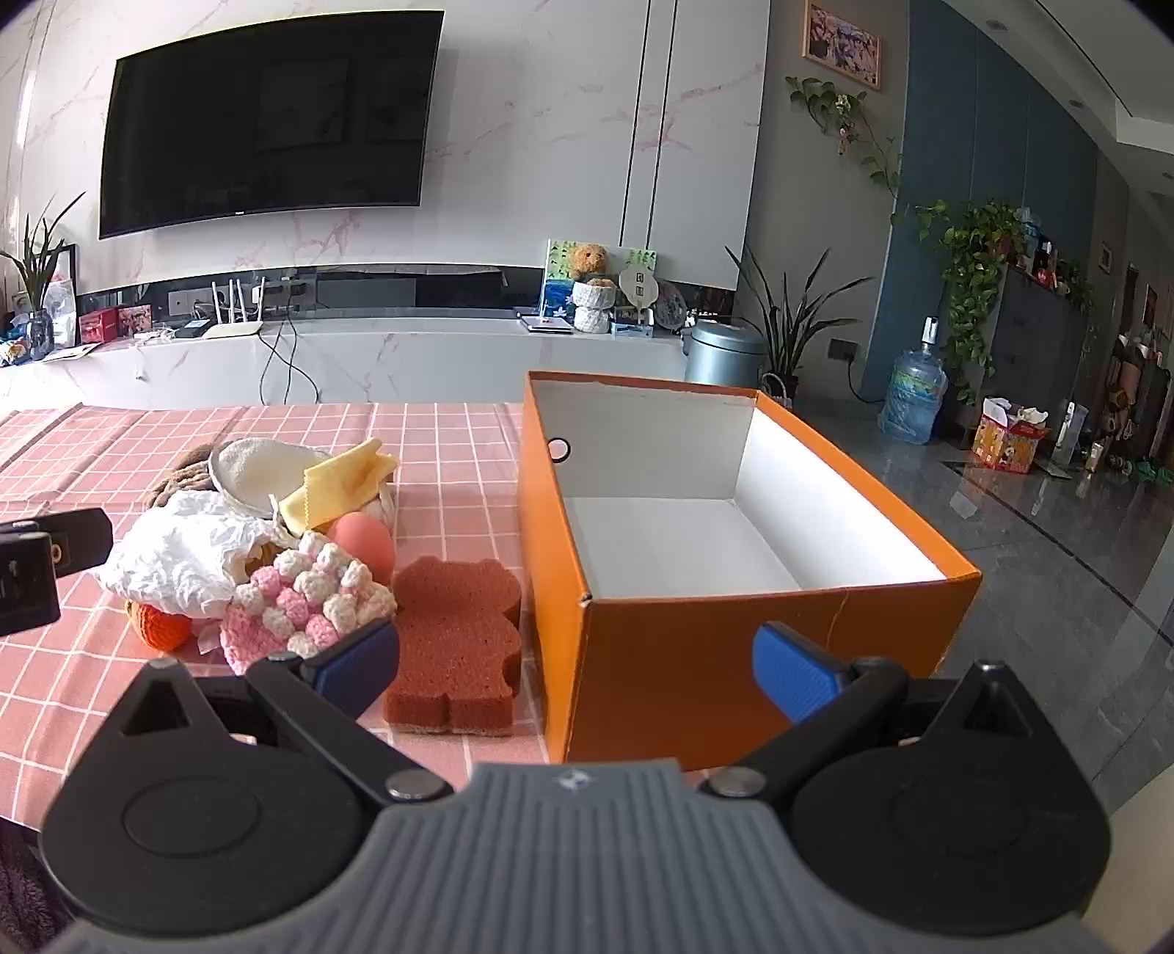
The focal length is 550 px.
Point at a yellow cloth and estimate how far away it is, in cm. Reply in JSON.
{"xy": [336, 488], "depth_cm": 34.4}
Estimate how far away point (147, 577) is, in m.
0.22
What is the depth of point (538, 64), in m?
1.40
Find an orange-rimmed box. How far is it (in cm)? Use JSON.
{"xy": [690, 514], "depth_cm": 48.8}
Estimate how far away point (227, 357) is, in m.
1.39
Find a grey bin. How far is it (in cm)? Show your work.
Location: (727, 356)
Opposite edges: (683, 349), (763, 358)
Size in pixels = sqrt((763 - 683)**2 + (358 - 349)**2) = 81 px
Actual size ~ 24.8 cm
Depth = focal length * actual size / size in pixels = 550 * 24.8 / 81 = 168.4 cm
